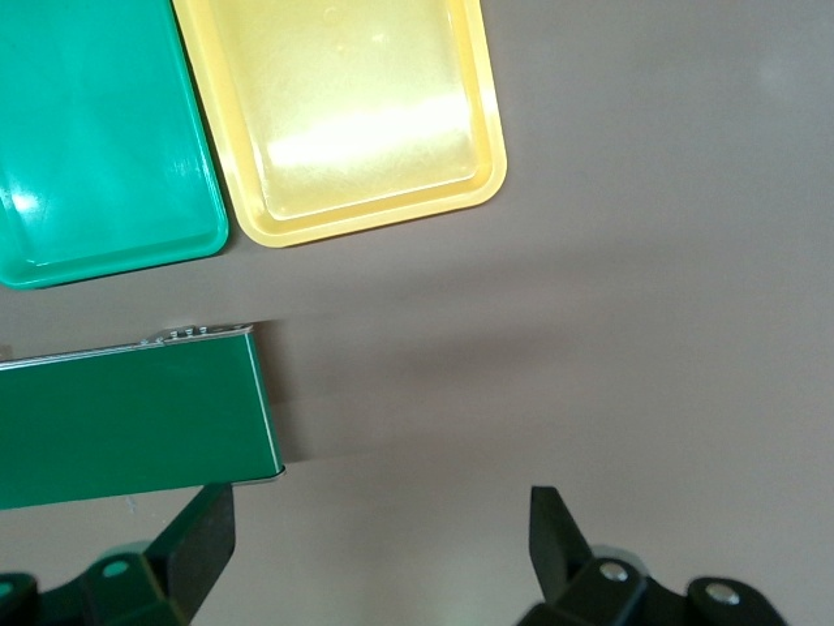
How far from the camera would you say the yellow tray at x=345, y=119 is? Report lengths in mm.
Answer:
Around 489 millimetres
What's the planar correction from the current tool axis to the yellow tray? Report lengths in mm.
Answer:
58 millimetres to the left / 211 millimetres up
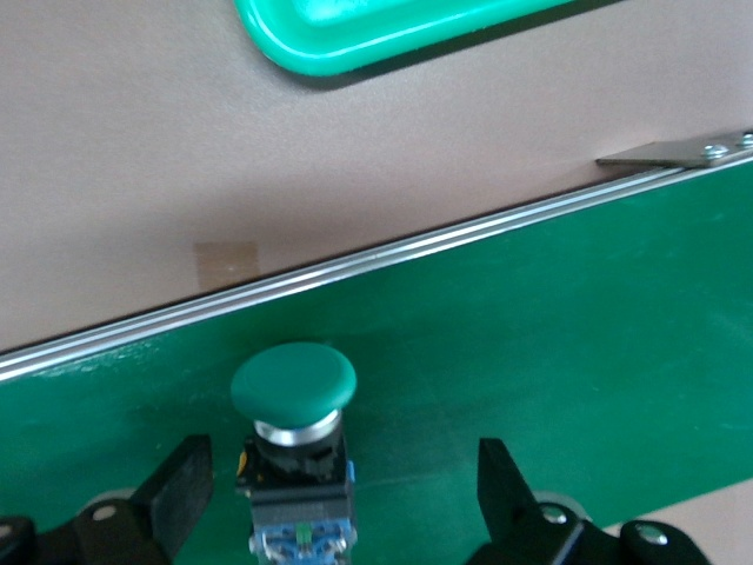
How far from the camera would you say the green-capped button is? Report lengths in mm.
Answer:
Around 141 millimetres
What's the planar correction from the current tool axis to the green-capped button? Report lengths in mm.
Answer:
16 millimetres to the left / 30 millimetres up
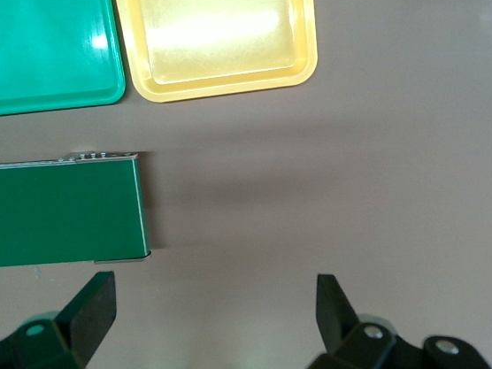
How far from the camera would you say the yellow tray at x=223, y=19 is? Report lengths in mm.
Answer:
Around 492 millimetres
